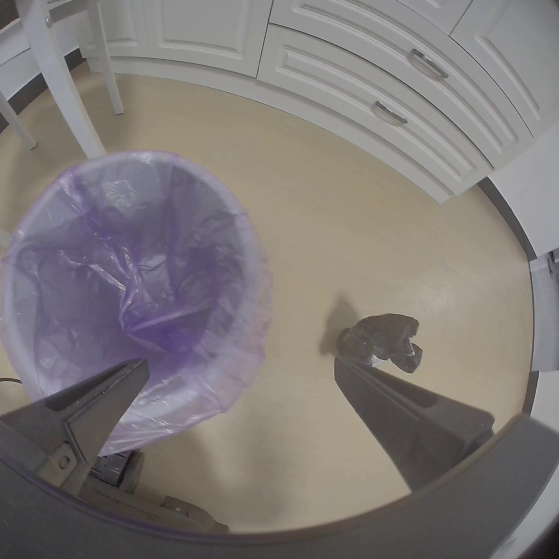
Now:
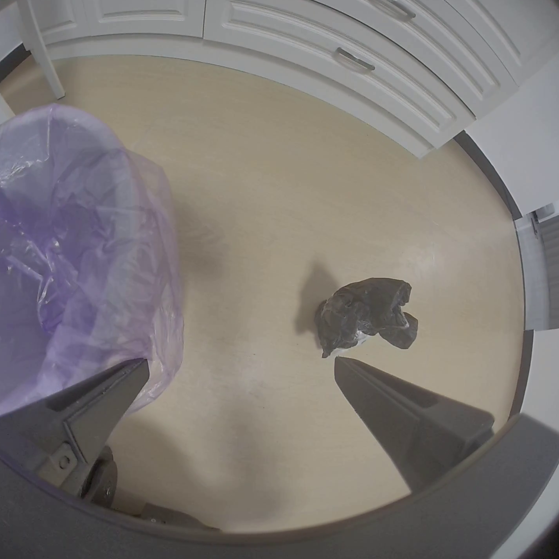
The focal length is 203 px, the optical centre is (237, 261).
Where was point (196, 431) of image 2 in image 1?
[223, 432]
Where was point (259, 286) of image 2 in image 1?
[293, 311]
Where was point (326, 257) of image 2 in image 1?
[350, 291]
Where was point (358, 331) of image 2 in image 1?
[373, 356]
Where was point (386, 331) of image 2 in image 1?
[396, 357]
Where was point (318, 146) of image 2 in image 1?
[351, 190]
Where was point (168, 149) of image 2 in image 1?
[223, 181]
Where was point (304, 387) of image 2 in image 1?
[321, 402]
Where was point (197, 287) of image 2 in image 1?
hidden
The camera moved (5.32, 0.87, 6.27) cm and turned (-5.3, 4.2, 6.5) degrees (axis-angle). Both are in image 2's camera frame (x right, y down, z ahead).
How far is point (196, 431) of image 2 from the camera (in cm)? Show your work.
Match in image 1: (223, 432)
Lens distortion: too large to triangulate
Depth by eye ≈ 27.0 cm
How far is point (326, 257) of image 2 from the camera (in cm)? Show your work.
Match in image 1: (350, 291)
Lens distortion: too large to triangulate
Depth by eye ≈ 37.3 cm
